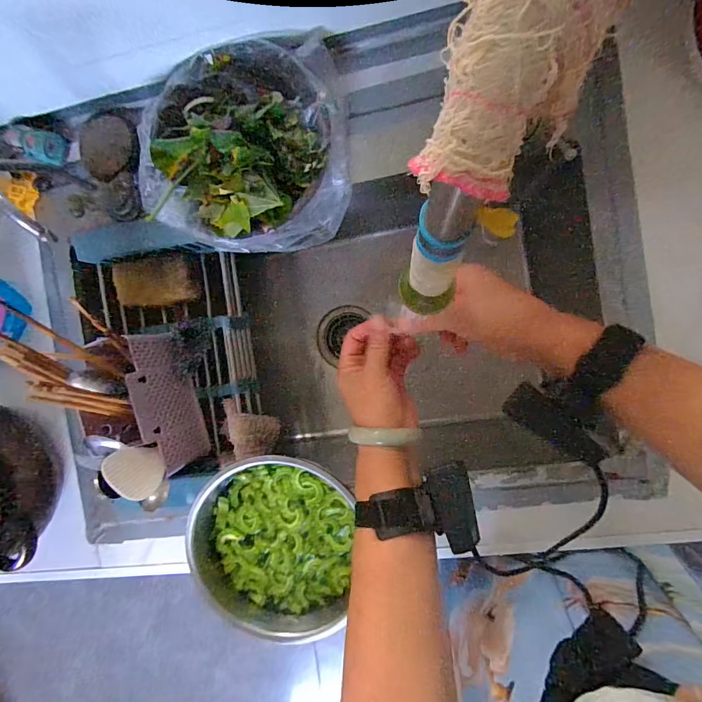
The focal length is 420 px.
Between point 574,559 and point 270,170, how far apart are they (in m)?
0.529

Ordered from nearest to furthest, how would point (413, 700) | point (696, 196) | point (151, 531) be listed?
point (413, 700), point (696, 196), point (151, 531)

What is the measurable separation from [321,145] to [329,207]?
0.094 meters

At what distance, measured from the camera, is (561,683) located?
0.939 ft

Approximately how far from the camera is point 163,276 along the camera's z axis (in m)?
0.579

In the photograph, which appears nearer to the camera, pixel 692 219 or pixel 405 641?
pixel 405 641

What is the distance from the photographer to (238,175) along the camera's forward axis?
1.413ft

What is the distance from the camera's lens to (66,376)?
17.06 inches

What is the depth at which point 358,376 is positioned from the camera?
15.69 inches

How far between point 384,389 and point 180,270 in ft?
1.176

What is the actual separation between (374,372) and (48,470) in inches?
18.77

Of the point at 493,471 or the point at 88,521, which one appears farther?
the point at 88,521

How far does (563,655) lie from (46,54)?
2.410ft

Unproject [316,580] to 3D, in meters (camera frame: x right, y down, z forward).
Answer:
(-0.039, 0.262, 0.475)

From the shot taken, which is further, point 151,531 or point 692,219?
point 151,531

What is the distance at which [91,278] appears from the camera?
1.845 feet

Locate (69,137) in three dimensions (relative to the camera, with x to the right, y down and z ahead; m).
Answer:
(-0.366, -0.277, 0.542)

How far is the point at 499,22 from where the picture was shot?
13.2 cm

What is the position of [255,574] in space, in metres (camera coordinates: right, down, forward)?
(-0.111, 0.261, 0.485)

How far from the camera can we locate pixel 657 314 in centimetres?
48.2

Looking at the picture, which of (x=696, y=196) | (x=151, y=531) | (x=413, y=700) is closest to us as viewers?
(x=413, y=700)

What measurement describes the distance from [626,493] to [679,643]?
17.8 cm

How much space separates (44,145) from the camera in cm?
52.3
